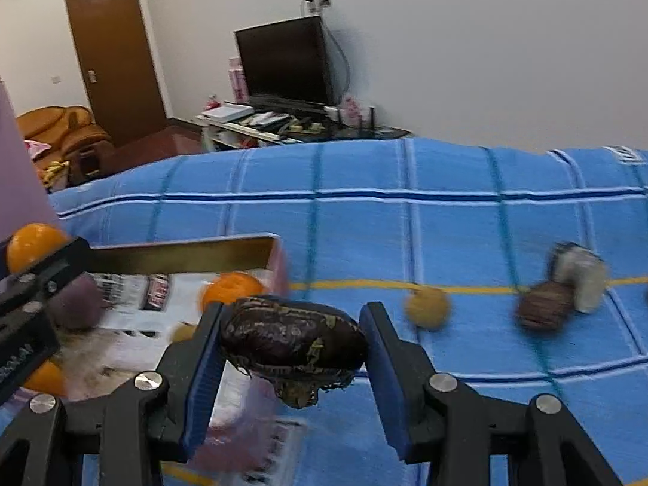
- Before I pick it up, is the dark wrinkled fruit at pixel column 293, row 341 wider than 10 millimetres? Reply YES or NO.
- YES
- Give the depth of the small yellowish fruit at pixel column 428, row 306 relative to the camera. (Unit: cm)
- ~20.6 centimetres
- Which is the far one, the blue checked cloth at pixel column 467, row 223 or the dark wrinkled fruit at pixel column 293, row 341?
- the blue checked cloth
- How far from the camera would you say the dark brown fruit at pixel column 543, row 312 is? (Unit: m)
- ~0.174 metres
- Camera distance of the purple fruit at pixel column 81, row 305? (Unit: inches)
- ~9.4 inches
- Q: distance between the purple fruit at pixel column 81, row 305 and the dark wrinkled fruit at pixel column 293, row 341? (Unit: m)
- ~0.217 metres
